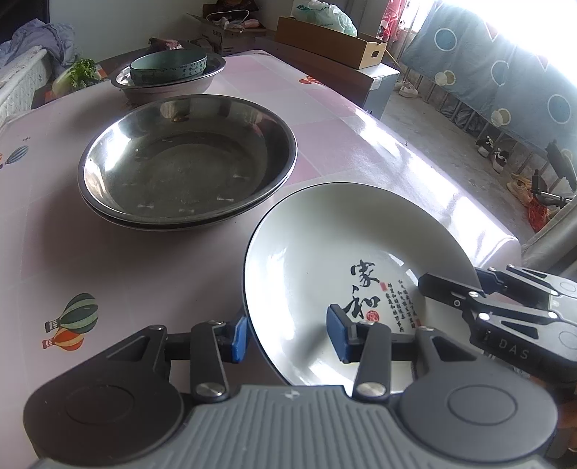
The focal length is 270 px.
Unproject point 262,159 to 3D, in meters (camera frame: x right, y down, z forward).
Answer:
(-0.024, -0.070, 0.247)

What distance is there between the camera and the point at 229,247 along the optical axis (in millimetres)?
201

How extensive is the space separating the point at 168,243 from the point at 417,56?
263.7 cm

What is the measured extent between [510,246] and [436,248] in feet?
0.654

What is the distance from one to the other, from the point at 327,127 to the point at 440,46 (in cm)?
230.4

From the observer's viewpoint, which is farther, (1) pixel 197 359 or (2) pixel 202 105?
(2) pixel 202 105

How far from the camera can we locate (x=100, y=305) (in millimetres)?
153

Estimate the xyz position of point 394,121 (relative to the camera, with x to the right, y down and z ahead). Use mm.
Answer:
(689, -749, 1583)

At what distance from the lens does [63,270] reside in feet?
0.521

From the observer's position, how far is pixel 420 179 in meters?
0.308

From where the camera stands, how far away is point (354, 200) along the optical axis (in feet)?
0.695

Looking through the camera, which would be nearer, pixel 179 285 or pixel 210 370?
pixel 210 370

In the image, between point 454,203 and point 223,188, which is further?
point 454,203

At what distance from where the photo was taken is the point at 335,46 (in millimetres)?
822

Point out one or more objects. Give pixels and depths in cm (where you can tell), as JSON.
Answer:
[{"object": "cardboard box", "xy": [332, 45], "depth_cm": 82.3}, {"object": "teal bowl", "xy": [168, 67]}, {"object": "steel basin", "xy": [157, 91], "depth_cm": 27.5}, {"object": "white plate", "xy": [347, 246], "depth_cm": 20.3}]

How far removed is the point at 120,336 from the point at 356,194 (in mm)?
202

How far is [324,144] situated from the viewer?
1.018ft

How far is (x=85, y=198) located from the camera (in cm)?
15.8
